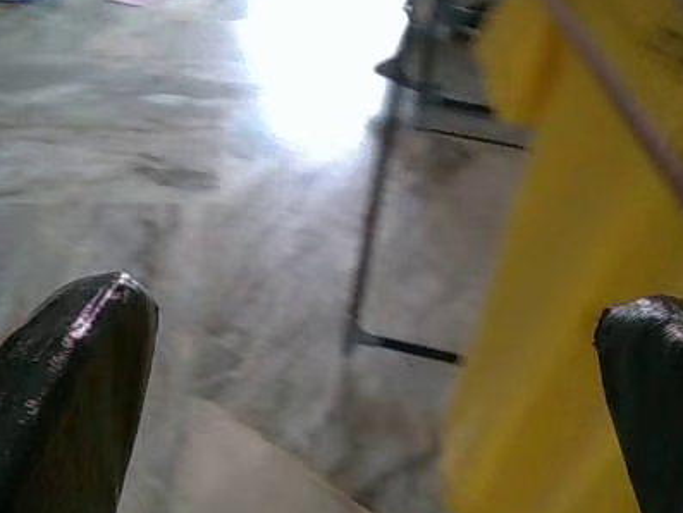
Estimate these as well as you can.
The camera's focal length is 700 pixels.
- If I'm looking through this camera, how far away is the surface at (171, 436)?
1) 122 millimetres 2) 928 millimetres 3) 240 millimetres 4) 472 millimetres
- 2) 928 millimetres
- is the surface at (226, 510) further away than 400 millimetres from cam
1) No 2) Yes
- 2) Yes
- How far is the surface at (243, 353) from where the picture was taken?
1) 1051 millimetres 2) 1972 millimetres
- 1) 1051 millimetres
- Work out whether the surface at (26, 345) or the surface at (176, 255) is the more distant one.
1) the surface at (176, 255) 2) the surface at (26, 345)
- 1) the surface at (176, 255)
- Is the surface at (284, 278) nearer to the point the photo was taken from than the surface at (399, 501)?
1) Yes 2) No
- 2) No
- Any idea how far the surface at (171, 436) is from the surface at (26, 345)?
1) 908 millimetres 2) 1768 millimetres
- 1) 908 millimetres
